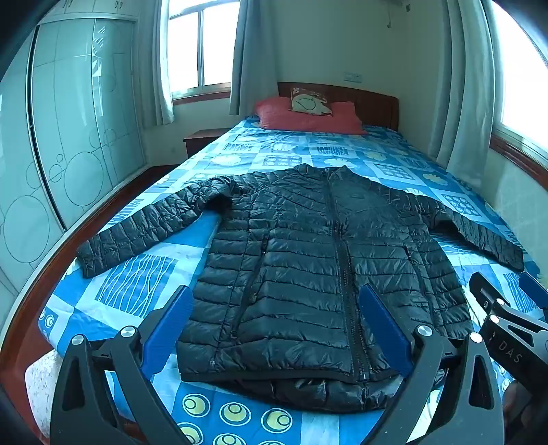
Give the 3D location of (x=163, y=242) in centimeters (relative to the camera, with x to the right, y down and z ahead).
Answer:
(-24.7, 3.1, 41.1)

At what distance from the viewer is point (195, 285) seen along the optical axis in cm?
31.3

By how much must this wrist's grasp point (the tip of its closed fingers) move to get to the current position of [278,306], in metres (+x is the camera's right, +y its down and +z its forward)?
(0.003, 0.070, 0.139)

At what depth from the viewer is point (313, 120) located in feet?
4.595

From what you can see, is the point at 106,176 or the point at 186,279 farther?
the point at 106,176

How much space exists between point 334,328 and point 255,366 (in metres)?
0.120

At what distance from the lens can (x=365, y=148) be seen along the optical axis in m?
1.088

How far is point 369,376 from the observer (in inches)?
7.23

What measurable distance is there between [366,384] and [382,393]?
0.026m

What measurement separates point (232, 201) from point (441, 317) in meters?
0.509

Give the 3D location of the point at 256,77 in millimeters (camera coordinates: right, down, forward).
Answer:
(-179, -1340, 1503)

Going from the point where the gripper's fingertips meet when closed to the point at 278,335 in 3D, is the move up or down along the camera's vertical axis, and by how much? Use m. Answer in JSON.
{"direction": "down", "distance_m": 0.090}

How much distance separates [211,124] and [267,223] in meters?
1.897

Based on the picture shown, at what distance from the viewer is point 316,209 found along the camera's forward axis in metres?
0.515

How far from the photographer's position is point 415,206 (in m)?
0.528

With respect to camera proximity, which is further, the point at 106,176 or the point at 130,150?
the point at 130,150

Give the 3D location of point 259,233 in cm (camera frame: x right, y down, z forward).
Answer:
(-3.4, 1.1, 42.0)

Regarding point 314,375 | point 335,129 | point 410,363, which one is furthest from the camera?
point 335,129

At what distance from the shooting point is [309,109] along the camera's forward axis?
55.35 inches

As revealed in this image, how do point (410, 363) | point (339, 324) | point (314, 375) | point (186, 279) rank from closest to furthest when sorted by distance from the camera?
point (410, 363) → point (314, 375) → point (339, 324) → point (186, 279)

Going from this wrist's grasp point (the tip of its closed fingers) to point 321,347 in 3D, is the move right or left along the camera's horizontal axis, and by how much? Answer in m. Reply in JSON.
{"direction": "right", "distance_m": 0.053}

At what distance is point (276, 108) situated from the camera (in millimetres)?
1452

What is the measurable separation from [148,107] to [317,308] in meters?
2.516

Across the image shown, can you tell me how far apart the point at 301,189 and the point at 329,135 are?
0.926 m

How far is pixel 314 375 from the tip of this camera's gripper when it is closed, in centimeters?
14.0

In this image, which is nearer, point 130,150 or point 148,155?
point 130,150

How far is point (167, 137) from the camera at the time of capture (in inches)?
78.01
